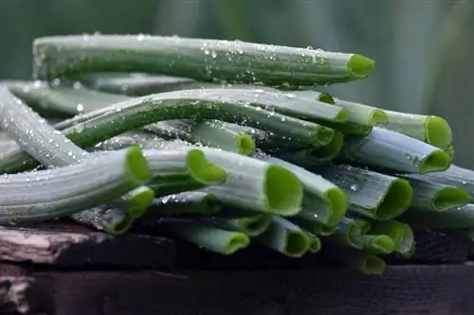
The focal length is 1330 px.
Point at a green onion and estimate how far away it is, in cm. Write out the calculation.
Pixel: (195, 61)
Opposite edges: (33, 52), (372, 69)
Apparent span = sqrt((372 - 33)**2 + (69 - 52)**2) = 339 px
Real span ~ 10.3 cm
Depth = focal length * real span / apparent span = 1330 * 10.3 / 339 = 40.4 cm
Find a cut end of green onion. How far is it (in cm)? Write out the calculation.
Pixel: (282, 191)
Opposite edges: (274, 166), (291, 215)
Apparent span = sqrt((291 - 274)**2 + (215 - 166)**2) = 52 px
Real span ~ 1.3 cm
Depth = focal length * real span / apparent span = 1330 * 1.3 / 52 = 33.2 cm
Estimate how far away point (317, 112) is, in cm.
35.4
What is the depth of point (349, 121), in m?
0.358
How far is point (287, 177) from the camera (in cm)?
32.8
